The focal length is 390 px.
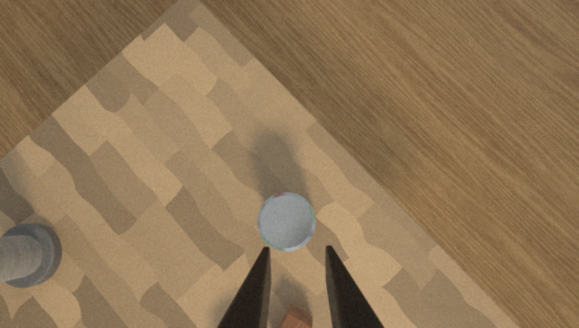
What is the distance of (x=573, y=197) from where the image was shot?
1.35 m

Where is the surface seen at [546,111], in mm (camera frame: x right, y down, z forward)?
(916, -186, 1395)

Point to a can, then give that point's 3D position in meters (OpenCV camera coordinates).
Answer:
[286, 221], at (-0.003, 0.064, 0.435)

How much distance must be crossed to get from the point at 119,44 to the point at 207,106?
3.786ft

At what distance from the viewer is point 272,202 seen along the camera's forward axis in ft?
1.44

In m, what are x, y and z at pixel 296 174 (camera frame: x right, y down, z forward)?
(0.010, 0.015, 0.564)

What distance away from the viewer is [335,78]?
1459 millimetres

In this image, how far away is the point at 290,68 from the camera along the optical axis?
4.840 feet

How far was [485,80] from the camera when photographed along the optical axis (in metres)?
1.42

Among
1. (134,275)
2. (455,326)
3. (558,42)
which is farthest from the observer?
(558,42)

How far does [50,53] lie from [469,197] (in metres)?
1.68

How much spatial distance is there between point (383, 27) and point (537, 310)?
3.687 ft

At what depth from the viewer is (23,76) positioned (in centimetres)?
154.0

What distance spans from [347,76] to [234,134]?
0.97 metres

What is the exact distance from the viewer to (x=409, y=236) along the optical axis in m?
0.54

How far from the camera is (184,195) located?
571mm

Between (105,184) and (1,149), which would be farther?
(1,149)

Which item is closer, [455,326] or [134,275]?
[455,326]
